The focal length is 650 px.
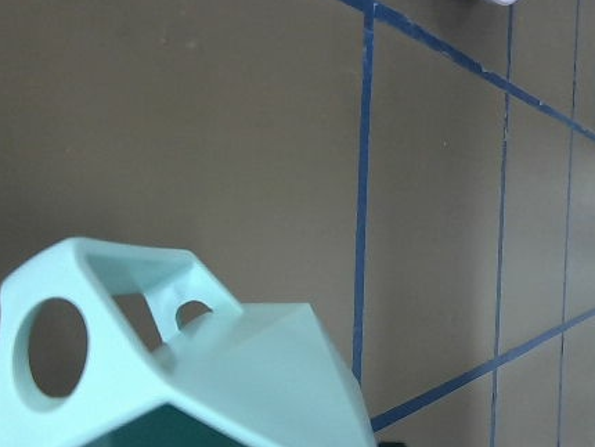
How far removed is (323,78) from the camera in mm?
378

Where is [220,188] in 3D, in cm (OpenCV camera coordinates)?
(-3.8, -1.7, 32.5)

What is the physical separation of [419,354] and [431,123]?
0.175 metres

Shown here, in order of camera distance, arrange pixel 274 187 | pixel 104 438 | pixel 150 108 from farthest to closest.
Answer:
pixel 274 187
pixel 150 108
pixel 104 438

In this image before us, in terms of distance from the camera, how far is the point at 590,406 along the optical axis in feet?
2.715

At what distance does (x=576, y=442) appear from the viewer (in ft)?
2.617

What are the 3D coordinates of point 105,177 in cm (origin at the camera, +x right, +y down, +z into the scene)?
(-8.0, -1.9, 27.4)

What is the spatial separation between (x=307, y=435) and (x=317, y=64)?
271 mm

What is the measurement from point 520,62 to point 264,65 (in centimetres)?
35.3

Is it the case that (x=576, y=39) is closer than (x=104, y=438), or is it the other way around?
(x=104, y=438)

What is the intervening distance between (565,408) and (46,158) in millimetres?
699

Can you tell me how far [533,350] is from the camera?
2.185 ft

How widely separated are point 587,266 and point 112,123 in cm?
69.4

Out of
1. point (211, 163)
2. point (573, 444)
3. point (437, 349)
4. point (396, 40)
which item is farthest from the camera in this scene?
point (573, 444)

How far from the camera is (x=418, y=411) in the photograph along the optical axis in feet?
1.611

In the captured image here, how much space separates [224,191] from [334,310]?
11.8 centimetres

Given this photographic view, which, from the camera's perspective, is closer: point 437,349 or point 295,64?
point 295,64

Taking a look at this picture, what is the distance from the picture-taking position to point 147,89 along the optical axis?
0.940 feet

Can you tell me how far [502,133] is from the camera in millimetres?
575

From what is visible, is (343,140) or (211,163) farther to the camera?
(343,140)

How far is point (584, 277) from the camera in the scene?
79.5 centimetres

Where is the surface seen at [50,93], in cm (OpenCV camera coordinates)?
(-9.4, -5.0, 25.3)

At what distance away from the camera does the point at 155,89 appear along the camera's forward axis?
290mm
